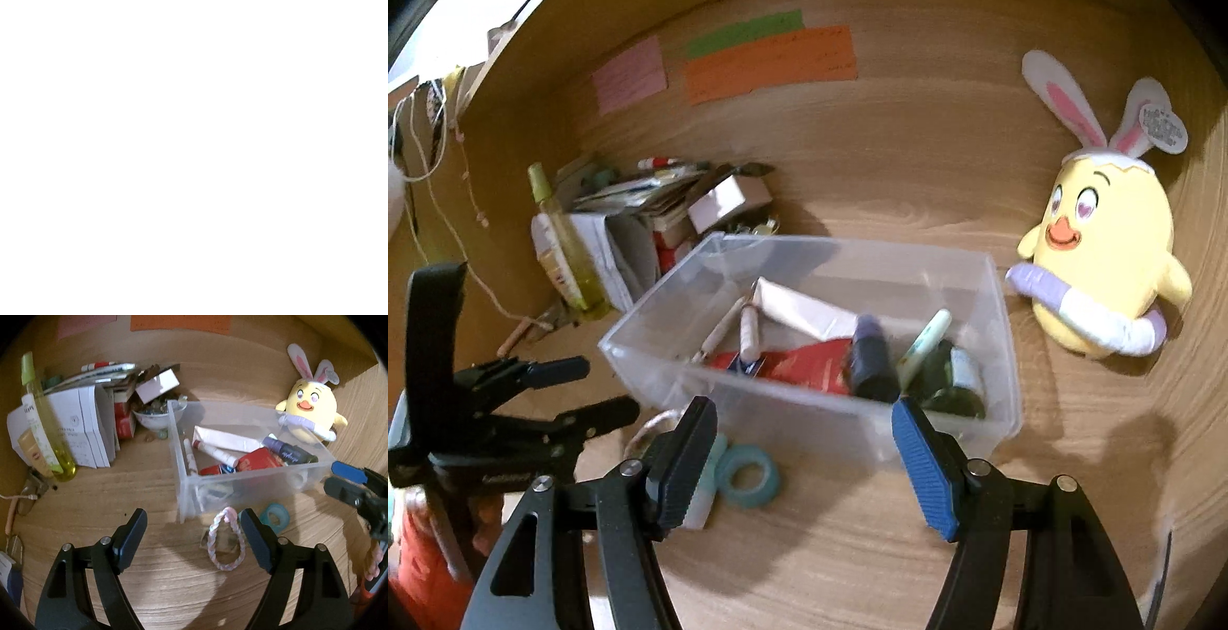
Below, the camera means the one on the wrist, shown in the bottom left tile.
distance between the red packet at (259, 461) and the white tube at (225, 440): 0.07 m
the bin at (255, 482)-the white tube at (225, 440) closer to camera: The bin
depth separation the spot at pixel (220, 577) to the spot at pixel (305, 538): 0.03 m
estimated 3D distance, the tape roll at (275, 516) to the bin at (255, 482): 0.08 m
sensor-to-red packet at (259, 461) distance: 0.21 m
